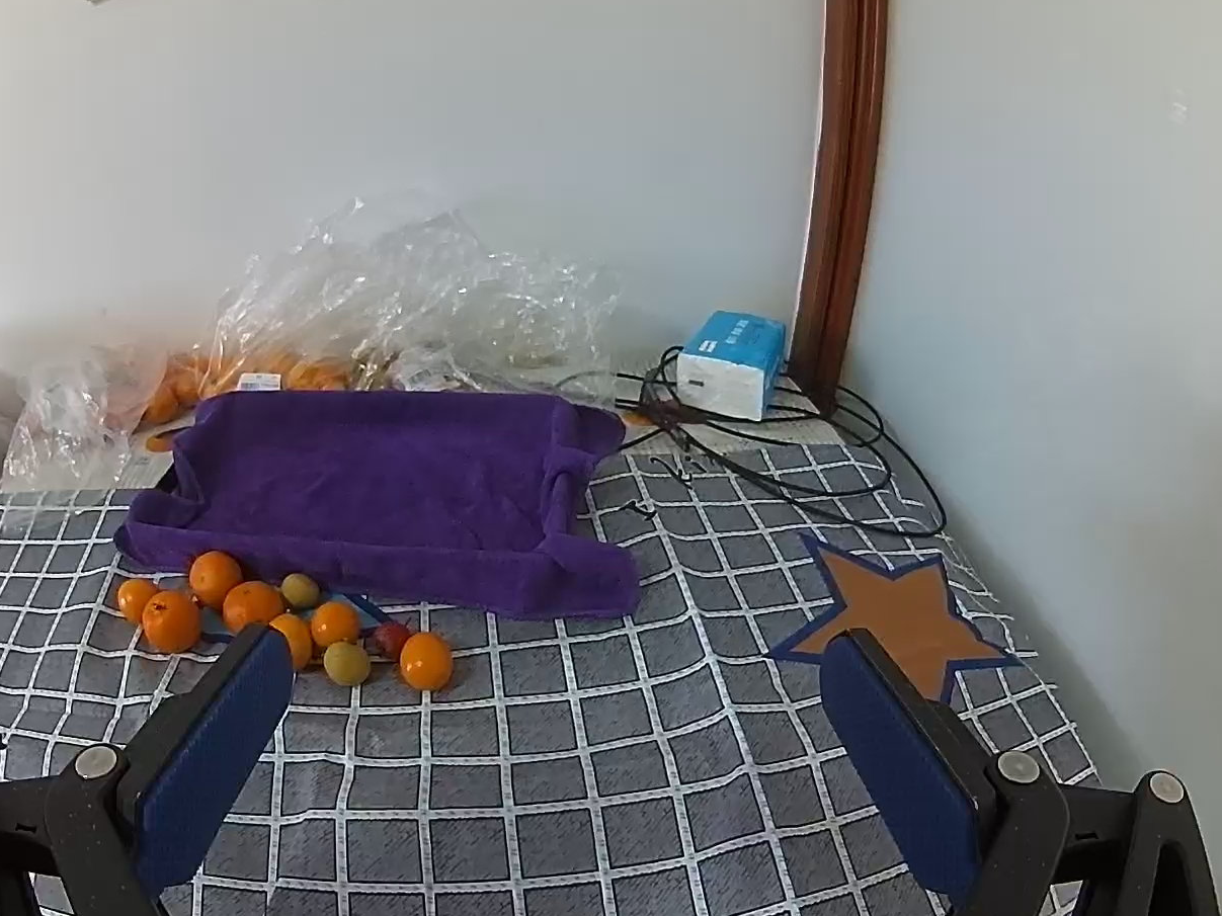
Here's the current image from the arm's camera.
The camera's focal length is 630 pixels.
To get rid of the oval orange fruit at (170, 618) with a single half-width crop, which side should I cut away, left or right?
left
If this photo were mirrored side-to-side, on which side of centre would the purple towel at (395, 495) be: right or left?
right
